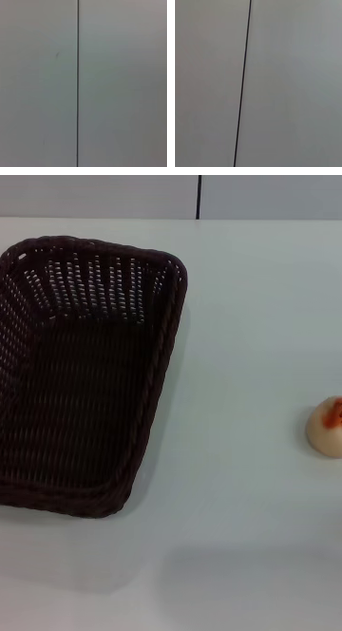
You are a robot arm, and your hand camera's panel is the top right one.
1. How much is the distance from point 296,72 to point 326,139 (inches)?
roughly 6.9 in
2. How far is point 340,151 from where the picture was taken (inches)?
roughly 20.1 in
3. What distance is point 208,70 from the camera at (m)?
roughly 0.457 m
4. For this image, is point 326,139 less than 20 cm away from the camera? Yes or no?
no
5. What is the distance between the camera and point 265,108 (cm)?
roughly 50.7 cm
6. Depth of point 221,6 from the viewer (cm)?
roughly 56.1 cm
